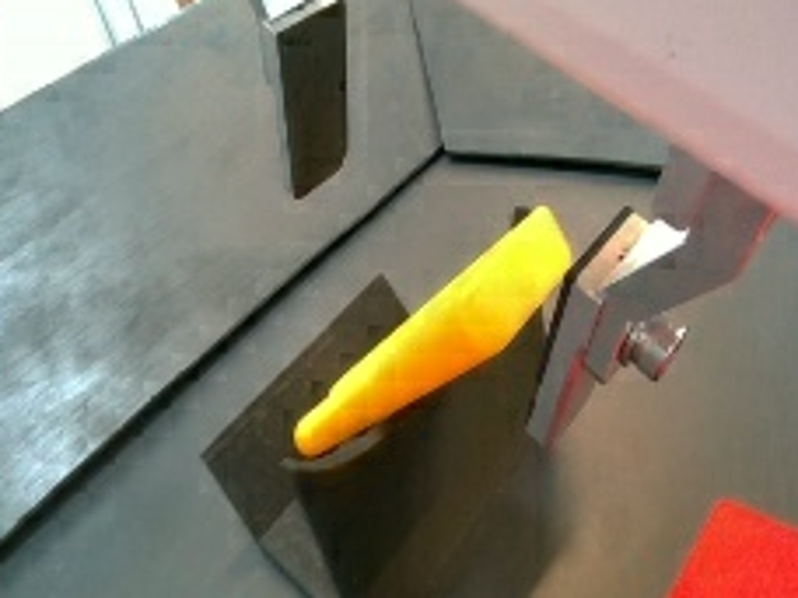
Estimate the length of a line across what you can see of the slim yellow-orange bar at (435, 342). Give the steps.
Actual span: about 2.1 cm
Opposite edges: (411, 316), (462, 373)
Apparent span = sqrt((462 - 411)^2 + (373 - 316)^2) = 76 px
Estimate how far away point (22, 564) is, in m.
0.305
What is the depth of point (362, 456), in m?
0.172
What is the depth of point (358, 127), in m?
0.461
